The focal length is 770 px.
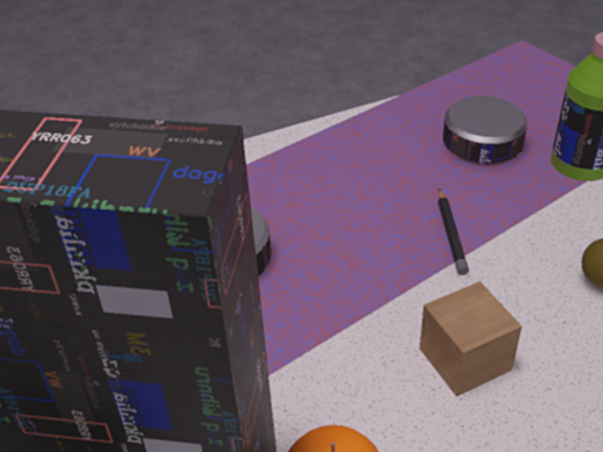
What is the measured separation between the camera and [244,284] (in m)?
0.367

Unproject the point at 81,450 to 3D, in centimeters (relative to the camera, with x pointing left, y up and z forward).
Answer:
(11.8, -12.1, 42.2)

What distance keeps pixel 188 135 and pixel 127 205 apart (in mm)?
49

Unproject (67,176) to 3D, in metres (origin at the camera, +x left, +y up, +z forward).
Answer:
(0.094, 0.020, 0.312)

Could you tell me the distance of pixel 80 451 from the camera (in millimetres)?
423

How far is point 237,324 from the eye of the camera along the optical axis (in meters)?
0.359

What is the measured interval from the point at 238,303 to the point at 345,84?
1.762 meters

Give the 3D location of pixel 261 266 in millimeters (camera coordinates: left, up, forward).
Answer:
(34, -35, 665)

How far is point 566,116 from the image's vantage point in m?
0.727

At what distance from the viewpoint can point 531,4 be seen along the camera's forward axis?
2383 millimetres

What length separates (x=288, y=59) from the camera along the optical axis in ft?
7.116

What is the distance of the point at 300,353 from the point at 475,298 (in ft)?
0.472

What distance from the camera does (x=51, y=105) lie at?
2031mm

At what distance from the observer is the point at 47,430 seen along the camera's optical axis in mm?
414

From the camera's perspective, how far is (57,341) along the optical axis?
35.9 cm
